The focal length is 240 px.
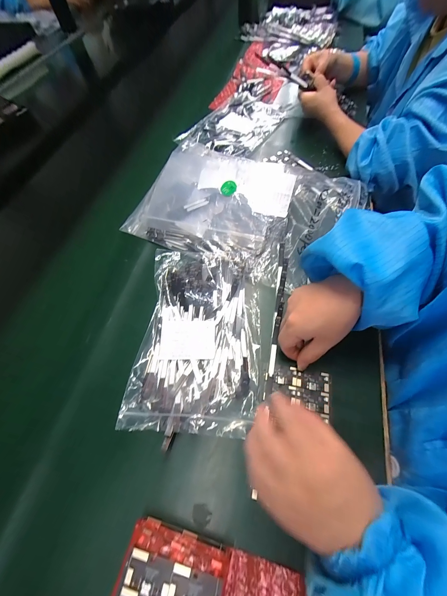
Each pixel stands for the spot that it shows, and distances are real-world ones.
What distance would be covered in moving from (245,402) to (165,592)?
0.15 m

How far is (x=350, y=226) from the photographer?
0.771 ft

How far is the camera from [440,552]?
142mm

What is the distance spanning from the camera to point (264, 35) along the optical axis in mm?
813

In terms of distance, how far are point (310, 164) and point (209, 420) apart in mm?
484

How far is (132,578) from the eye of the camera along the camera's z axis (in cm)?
19.0

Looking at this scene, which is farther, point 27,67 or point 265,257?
point 27,67

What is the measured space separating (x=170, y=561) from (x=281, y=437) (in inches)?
5.31

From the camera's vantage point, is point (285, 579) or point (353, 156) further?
point (353, 156)

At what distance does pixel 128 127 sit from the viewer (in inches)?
42.95

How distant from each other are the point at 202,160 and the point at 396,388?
1.380ft

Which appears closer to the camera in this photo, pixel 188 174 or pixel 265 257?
pixel 265 257

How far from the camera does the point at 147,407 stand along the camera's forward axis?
26.7cm

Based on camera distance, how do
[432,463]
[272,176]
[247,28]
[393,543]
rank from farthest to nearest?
[247,28]
[272,176]
[432,463]
[393,543]

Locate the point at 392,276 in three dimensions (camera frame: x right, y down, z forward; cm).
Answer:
(14.6, -1.8, 20.6)

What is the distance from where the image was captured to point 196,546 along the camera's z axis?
208 millimetres

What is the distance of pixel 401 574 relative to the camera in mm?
151

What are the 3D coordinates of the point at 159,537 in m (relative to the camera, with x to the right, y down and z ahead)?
(-0.055, 0.205, 0.204)

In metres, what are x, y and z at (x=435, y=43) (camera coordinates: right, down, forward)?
(0.338, -0.406, 0.380)

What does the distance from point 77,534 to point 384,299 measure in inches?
16.60

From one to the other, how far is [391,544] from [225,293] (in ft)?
0.88

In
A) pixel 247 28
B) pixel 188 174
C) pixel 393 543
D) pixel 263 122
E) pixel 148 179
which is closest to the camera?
pixel 393 543

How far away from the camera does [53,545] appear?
264 mm
